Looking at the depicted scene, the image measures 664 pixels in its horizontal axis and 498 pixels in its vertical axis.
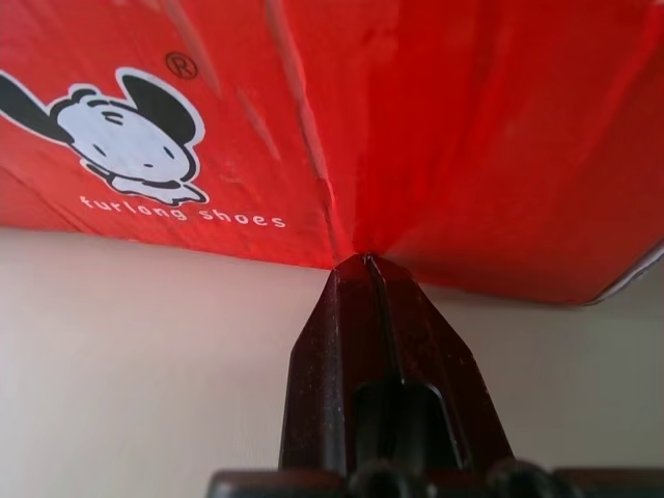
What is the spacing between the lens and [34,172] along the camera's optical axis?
3.76 inches

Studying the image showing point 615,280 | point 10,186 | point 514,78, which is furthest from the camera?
point 10,186

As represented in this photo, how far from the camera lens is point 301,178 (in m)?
0.076

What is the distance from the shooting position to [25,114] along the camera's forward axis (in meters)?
0.077

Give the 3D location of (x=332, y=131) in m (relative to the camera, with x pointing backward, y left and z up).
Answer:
(-0.065, 0.000, 0.019)

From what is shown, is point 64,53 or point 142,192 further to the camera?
point 142,192

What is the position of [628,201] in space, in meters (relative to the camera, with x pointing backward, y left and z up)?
(-0.065, -0.048, 0.008)

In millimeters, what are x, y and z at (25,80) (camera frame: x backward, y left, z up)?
(-69, 53, 29)

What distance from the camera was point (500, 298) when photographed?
100mm

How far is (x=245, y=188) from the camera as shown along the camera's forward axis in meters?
0.083

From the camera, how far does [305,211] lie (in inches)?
3.36

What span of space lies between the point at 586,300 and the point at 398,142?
0.063m

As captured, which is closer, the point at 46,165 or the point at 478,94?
the point at 478,94

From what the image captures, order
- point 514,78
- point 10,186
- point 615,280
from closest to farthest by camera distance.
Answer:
1. point 514,78
2. point 615,280
3. point 10,186

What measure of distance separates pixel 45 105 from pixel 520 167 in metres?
0.084

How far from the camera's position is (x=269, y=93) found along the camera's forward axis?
0.062 meters

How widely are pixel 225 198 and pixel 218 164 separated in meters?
0.011

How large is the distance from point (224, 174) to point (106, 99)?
0.024 meters

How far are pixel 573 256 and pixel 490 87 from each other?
4.1 cm

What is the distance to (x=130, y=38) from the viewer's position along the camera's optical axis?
5.9cm

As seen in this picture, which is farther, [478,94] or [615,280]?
[615,280]

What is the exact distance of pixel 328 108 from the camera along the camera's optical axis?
0.203 ft

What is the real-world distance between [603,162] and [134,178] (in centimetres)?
8.8
